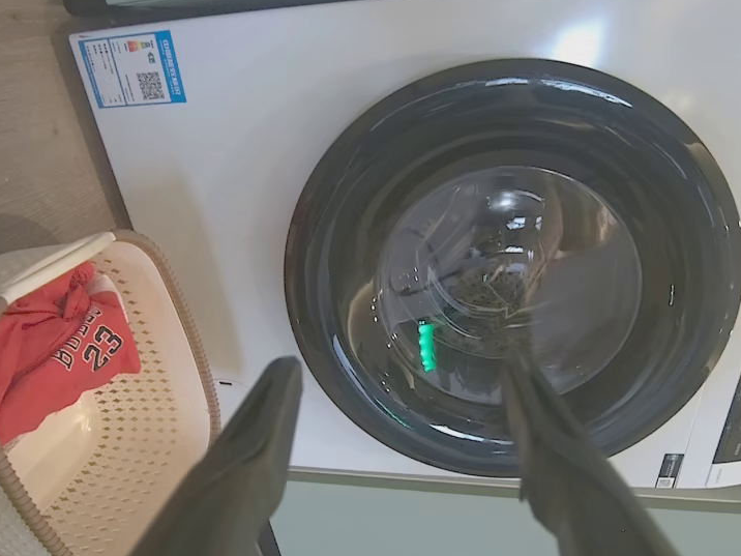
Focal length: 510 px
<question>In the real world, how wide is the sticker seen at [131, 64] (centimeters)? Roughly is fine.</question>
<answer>approx. 7 cm</answer>
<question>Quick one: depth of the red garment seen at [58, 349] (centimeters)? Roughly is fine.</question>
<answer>approx. 38 cm</answer>
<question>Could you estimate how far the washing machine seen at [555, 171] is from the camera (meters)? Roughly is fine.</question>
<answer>approx. 0.51 m</answer>
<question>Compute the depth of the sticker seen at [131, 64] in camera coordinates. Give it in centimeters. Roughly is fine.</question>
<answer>approx. 54 cm</answer>
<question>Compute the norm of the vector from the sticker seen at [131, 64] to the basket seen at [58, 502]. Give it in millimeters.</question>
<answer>approx. 458 mm</answer>
